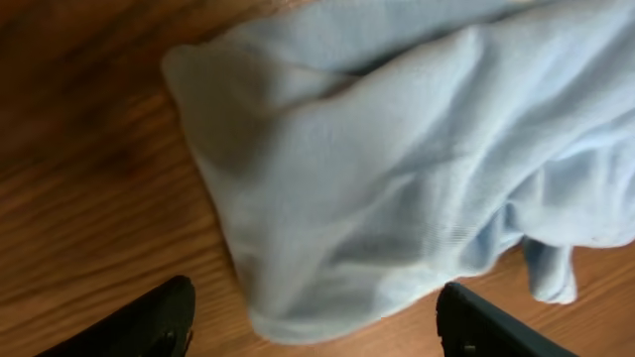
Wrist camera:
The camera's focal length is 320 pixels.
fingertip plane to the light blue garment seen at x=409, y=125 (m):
0.03
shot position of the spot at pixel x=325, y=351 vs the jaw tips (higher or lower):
lower
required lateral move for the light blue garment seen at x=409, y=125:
right
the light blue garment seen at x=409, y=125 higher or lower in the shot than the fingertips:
higher
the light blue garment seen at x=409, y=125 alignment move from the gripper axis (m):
right by 0.03, up by 0.04
